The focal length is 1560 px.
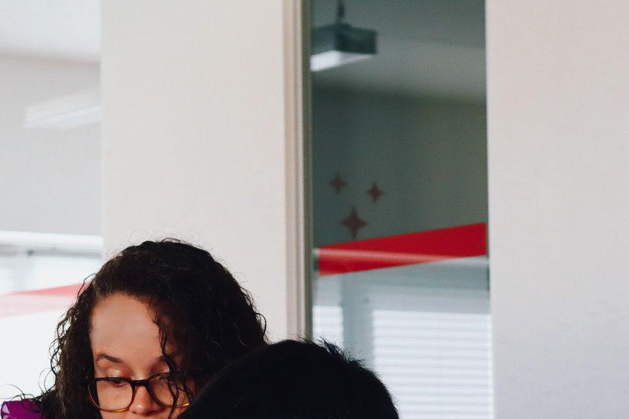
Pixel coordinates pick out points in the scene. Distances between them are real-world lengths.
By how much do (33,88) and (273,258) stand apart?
1237mm

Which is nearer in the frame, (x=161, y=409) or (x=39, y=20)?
(x=161, y=409)

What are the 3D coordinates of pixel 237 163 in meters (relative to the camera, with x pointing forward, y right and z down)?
(4.04, -0.20, -0.12)

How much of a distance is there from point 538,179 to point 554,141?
0.09 metres

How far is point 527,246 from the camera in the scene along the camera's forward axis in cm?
330

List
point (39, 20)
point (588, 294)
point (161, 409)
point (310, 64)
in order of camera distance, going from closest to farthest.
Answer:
point (161, 409)
point (588, 294)
point (310, 64)
point (39, 20)

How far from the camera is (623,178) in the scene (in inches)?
124

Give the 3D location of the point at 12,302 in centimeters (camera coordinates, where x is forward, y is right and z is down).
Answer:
(467, -91, 28)

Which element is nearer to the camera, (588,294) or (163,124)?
(588,294)

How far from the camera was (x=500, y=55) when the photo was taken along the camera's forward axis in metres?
3.39

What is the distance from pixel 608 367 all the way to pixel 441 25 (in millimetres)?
943

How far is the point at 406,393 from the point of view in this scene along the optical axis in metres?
3.67

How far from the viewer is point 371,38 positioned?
3.82 meters

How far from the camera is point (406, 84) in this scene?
12.2 ft

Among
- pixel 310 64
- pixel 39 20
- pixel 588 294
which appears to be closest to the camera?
pixel 588 294

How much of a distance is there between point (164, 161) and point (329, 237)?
23.6 inches

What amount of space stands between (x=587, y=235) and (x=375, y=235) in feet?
2.27

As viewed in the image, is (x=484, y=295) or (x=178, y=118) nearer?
(x=484, y=295)

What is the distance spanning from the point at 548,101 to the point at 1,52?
7.03 ft

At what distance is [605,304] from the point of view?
10.3ft

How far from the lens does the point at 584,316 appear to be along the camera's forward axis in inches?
125

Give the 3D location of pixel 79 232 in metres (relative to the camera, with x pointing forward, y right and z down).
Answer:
(4.58, -0.69, 0.07)

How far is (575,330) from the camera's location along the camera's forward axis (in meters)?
3.19
